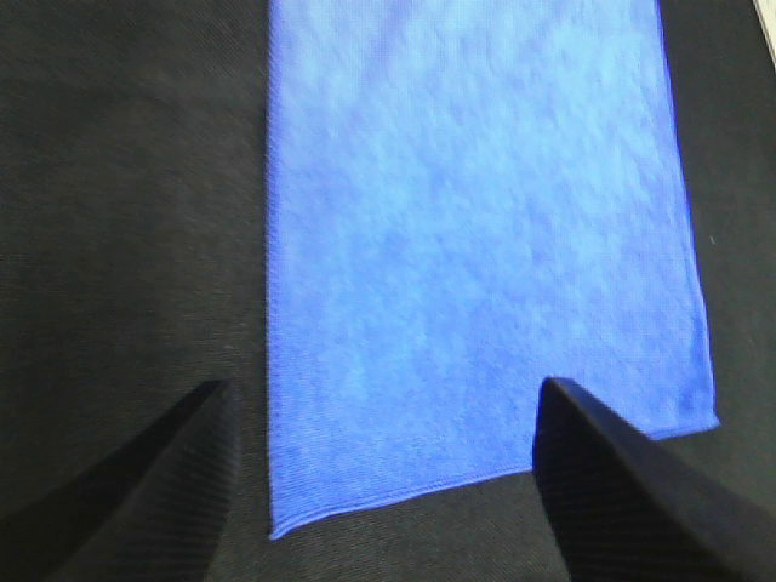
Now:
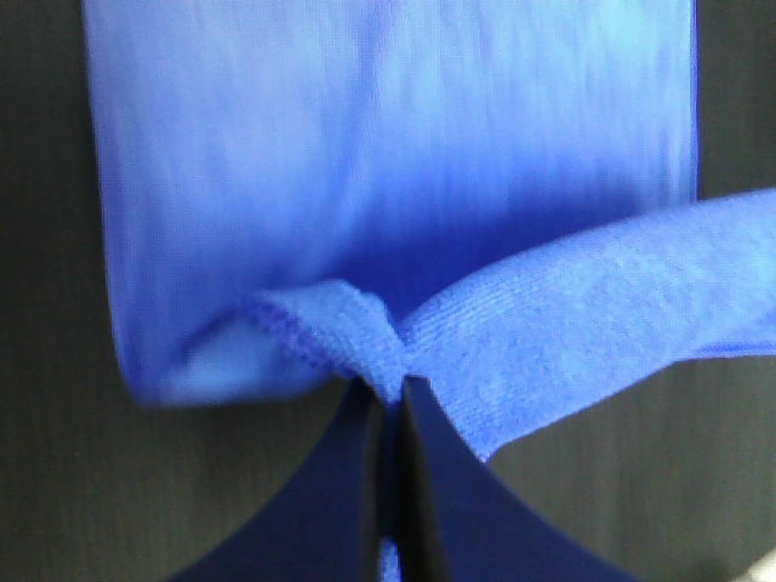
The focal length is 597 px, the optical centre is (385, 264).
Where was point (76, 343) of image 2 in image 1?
[245, 242]
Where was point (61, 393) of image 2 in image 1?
[234, 272]
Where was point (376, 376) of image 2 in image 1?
moved
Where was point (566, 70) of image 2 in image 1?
[560, 102]
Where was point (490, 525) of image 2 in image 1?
on the gripper
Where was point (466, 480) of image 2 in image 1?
on the gripper
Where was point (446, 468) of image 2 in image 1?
on the gripper
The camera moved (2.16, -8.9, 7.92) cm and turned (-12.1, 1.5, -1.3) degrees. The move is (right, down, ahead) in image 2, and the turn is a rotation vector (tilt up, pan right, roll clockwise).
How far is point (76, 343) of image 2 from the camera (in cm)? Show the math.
Same point in image 1: (245, 242)
Lens distortion: small
With the camera's turn undone = (245, 242) rotated by (12.1, -1.5, 1.3) degrees = (226, 109)
Shift in y = 109 − 343 = -234 px
Pixels from centre = 109 − 264 = -155 px
Depth = (focal length × move down − pixels from centre × move ahead) ÷ shift = (597 × (-8.9) − (-155) × 7.92) ÷ (-234) = (-5313.3 − (-1227.6)) ÷ (-234) = -4085.7 ÷ (-234) = 17.5 cm
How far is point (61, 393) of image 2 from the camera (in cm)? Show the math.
Same point in image 1: (234, 272)
Lens distortion: small
With the camera's turn undone = (234, 272) rotated by (12.1, -1.5, 1.3) degrees = (215, 140)
Shift in y = 140 − 393 = -253 px
Pixels from centre = 140 − 264 = -124 px
Depth = (focal length × move down − pixels from centre × move ahead) ÷ shift = (597 × (-8.9) − (-124) × 7.92) ÷ (-253) = (-5313.3 − (-982.08)) ÷ (-253) = -4331.22 ÷ (-253) = 17.1 cm
